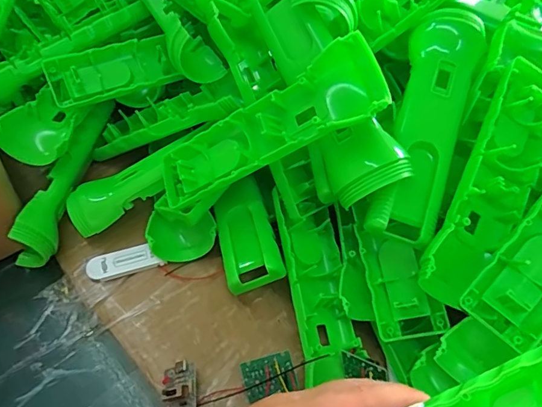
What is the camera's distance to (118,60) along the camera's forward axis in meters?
0.35

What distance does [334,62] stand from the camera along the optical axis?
252 mm

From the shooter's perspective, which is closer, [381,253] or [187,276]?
[381,253]

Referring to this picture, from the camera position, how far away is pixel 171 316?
0.31 meters

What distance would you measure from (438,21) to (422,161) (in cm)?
10.6

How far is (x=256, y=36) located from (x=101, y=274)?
8.57 inches

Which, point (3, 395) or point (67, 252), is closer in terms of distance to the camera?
point (3, 395)

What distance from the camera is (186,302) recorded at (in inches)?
12.52

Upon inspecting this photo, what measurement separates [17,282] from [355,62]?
290mm

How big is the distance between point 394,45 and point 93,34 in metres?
0.25

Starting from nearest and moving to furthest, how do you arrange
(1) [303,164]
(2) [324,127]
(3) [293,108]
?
(2) [324,127]
(3) [293,108]
(1) [303,164]

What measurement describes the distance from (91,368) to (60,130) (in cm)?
18.4

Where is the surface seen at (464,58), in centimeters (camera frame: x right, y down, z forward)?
(13.0, -9.8, 28.7)

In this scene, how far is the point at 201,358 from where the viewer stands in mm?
294

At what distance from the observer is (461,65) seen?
28.5 cm

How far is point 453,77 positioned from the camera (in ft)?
0.92

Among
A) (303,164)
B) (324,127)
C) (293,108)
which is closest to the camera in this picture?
(324,127)

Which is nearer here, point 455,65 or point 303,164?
point 455,65

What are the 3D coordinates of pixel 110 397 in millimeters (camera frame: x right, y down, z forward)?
(-106, 128, 280)

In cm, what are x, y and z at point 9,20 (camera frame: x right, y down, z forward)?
(-24.5, -17.1, 39.5)

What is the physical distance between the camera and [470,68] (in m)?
0.29

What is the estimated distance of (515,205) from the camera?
257 mm

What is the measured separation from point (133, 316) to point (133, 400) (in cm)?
5.7
